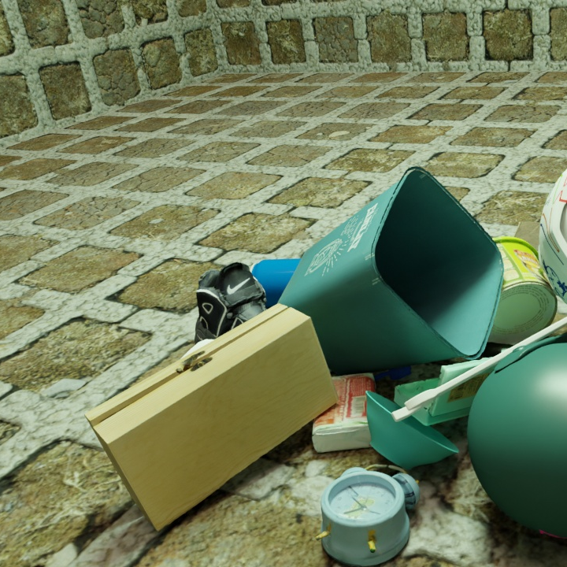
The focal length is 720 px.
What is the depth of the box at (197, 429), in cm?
80.4
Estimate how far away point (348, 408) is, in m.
0.862
